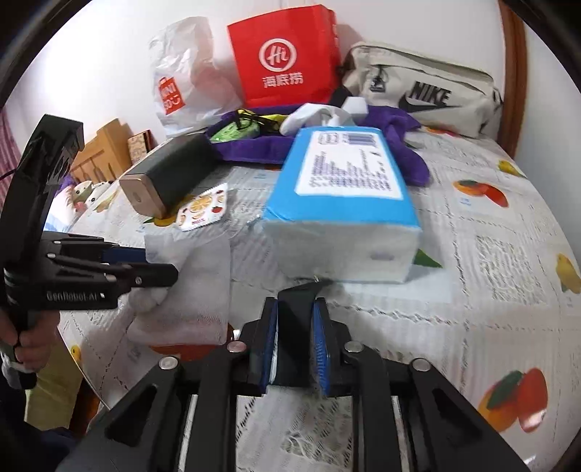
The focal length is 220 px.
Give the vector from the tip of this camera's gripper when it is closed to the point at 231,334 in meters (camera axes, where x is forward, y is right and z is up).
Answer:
(0.007, -0.043, -0.022)

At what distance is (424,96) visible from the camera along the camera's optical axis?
1.028 ft

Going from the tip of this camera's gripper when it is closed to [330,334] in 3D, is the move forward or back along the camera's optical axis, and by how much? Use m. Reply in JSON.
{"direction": "back", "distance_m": 0.047}

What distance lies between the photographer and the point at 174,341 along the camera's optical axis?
134 millimetres

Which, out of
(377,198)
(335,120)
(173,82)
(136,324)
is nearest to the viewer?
(377,198)

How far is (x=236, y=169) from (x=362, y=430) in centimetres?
31.7

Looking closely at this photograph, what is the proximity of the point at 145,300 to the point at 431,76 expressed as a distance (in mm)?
564

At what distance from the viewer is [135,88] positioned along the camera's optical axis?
56.0 centimetres

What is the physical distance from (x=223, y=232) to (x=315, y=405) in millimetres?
167

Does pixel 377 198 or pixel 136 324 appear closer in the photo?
pixel 377 198

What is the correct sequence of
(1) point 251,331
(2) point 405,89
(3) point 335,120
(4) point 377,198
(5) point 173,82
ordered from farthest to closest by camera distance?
1. (5) point 173,82
2. (2) point 405,89
3. (3) point 335,120
4. (4) point 377,198
5. (1) point 251,331

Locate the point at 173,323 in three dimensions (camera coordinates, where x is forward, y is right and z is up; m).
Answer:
(0.145, -0.093, -0.058)

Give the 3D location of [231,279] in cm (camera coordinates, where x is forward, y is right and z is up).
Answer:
(16.8, -4.9, -2.6)

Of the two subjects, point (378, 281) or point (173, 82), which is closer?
point (378, 281)

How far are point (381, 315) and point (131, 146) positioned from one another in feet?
3.690

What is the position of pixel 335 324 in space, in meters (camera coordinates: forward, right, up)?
(0.091, 0.017, -0.033)

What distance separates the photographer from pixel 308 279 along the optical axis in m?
0.155

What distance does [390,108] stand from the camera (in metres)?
0.323

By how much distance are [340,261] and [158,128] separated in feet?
3.145

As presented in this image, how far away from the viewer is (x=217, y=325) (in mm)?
142

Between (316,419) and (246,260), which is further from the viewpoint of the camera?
(246,260)

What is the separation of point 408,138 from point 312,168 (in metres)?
0.283

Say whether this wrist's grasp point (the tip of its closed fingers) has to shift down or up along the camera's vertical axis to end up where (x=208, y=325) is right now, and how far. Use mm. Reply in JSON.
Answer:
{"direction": "down", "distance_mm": 19}

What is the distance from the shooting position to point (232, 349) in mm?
71

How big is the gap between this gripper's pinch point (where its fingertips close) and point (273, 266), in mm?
50

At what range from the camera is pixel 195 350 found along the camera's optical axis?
0.129 metres

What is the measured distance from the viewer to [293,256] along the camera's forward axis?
138 millimetres
